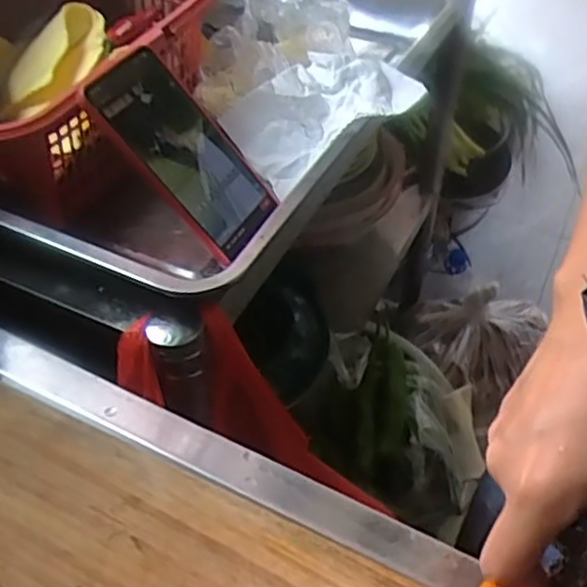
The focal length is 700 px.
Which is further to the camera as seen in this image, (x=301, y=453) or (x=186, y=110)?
(x=301, y=453)

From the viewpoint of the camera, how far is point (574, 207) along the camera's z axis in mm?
1663

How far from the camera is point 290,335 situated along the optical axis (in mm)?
726

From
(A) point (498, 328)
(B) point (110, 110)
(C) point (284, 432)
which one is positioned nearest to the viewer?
(B) point (110, 110)

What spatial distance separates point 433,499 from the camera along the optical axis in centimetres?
78.7

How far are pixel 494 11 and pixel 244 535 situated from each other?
1.29 m

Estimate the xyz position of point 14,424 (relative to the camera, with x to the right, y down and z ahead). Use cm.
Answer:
(-16.1, 7.6, 40.9)

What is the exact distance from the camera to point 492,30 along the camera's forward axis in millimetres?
1405

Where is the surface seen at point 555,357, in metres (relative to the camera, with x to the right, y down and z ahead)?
(0.107, 0.026, 0.277)

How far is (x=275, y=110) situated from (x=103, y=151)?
0.472 ft

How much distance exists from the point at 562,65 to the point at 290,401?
52.73 inches

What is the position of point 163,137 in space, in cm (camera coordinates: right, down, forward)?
(-9.0, -10.8, 49.0)

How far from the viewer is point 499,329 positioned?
1.07 meters

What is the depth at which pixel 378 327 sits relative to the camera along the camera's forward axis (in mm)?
972

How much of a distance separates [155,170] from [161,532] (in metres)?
0.24

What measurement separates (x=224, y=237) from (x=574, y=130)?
5.012 feet

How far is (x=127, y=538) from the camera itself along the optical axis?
0.36 meters

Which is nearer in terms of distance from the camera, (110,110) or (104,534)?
(104,534)

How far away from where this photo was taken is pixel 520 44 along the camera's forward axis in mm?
1547

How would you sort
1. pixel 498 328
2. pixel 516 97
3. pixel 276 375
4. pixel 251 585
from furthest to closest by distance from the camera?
pixel 516 97, pixel 498 328, pixel 276 375, pixel 251 585

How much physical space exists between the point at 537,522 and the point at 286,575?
0.470 ft

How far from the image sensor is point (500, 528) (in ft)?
0.85

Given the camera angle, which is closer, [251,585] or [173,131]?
[251,585]
